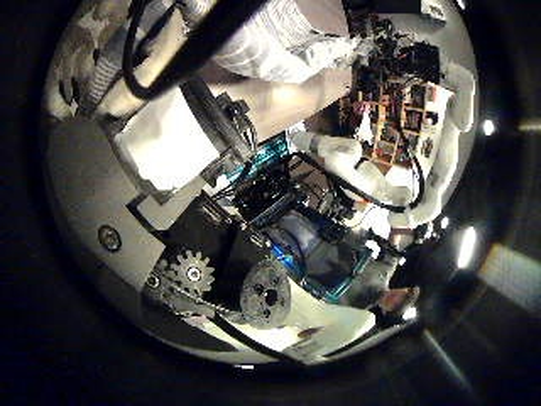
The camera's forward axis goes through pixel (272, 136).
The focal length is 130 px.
| the spot at (232, 85) range from camera (millimeters) | 321 |
| depth to the spot at (359, 158) (millimeters) | 396 |
| the spot at (328, 124) camera range (millimeters) | 2234 |
| measured depth of the spot at (352, 43) (millimeters) | 247 |
